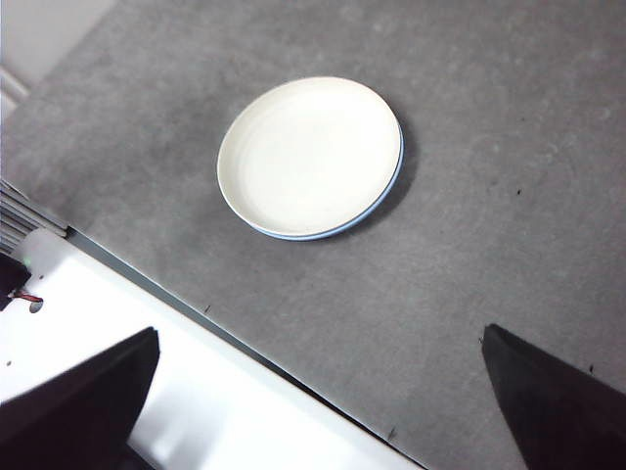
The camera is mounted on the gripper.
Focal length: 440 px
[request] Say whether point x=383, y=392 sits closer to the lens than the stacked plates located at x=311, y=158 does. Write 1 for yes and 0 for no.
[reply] 1
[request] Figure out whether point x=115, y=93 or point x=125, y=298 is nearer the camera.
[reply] point x=125, y=298
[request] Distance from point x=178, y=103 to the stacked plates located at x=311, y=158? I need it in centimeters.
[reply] roughly 24.6 cm
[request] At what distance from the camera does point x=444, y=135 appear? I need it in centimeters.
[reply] roughly 47.2 cm
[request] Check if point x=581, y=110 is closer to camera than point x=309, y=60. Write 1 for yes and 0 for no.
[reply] 1
